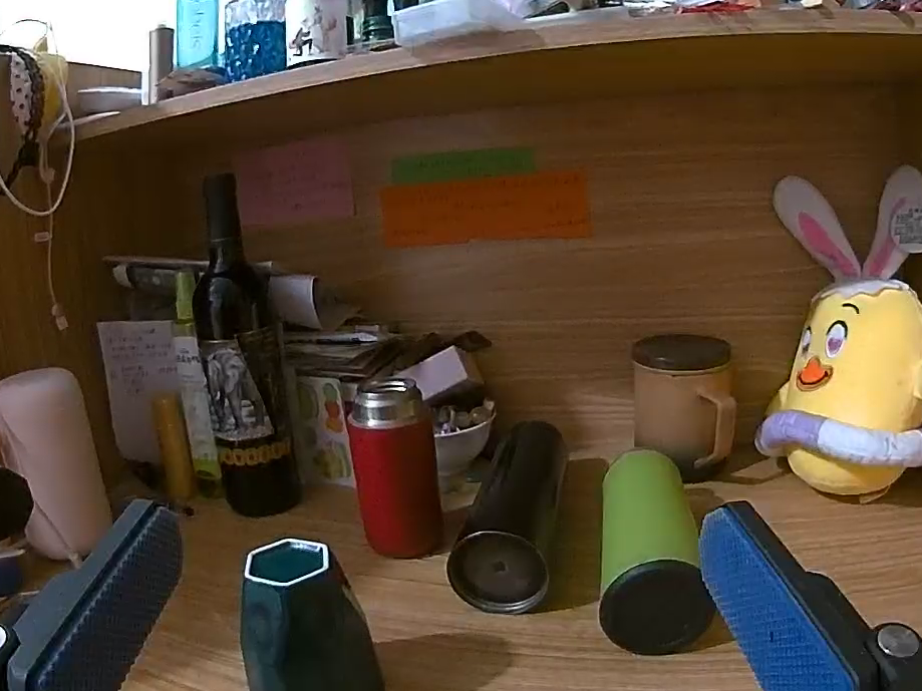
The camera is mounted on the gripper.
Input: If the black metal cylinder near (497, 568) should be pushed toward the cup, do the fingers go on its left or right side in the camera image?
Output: left
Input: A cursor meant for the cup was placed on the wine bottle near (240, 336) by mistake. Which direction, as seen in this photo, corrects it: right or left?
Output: right
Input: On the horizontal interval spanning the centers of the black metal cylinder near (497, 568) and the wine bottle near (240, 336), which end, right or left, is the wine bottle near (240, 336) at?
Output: left
